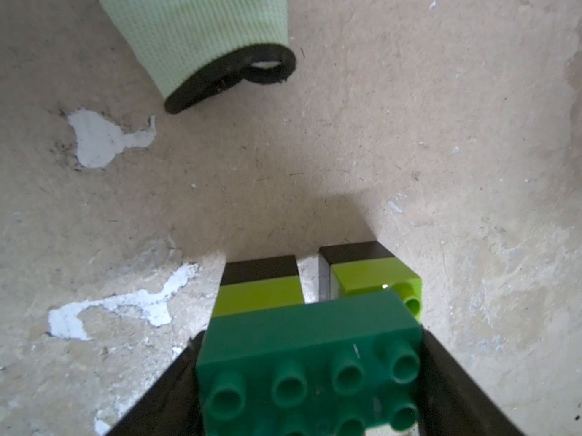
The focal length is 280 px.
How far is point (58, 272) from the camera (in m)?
0.11
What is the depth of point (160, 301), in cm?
12.5
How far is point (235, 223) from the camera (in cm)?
12.7
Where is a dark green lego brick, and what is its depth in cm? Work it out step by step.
Location: (308, 373)
Edges: (200, 393), (418, 359)
Size in the image = sqrt((418 - 200)^2 + (393 - 359)^2) = 221 px
Actual size ≈ 5.9 cm
Distance from the camera = focal length * actual size / size in the image = 280 * 5.9 / 221 = 7.5 cm
